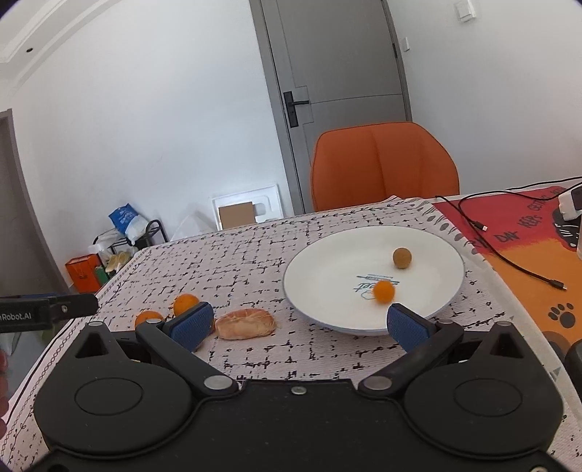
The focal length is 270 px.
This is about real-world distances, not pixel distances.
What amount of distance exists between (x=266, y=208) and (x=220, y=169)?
40.9 centimetres

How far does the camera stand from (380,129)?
81.7 centimetres

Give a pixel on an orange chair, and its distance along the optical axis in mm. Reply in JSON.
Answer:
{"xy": [382, 163], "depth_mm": 813}

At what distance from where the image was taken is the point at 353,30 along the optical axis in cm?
132.6

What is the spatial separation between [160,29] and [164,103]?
1.954 feet

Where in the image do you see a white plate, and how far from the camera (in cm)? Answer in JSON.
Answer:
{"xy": [327, 261], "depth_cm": 36.0}

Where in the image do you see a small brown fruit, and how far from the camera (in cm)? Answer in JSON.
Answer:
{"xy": [402, 257], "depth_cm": 32.5}

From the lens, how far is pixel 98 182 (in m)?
1.74

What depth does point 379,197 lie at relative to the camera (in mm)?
821

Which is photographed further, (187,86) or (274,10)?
(187,86)

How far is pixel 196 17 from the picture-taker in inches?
49.95

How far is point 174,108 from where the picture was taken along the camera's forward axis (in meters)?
1.55

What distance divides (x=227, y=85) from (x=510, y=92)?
1.55 metres

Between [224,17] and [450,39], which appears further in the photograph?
[224,17]

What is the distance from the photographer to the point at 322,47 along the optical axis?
1386mm

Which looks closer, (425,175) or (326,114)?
(425,175)

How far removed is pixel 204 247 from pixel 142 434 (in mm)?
528

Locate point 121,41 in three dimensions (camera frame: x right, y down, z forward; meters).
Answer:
(-1.320, -1.473, 1.279)

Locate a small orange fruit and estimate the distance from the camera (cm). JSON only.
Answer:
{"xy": [383, 291], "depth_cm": 28.0}

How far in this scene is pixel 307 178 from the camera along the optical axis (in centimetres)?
174.5

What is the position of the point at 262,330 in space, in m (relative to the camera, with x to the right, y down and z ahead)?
(-0.039, 0.098, 0.280)
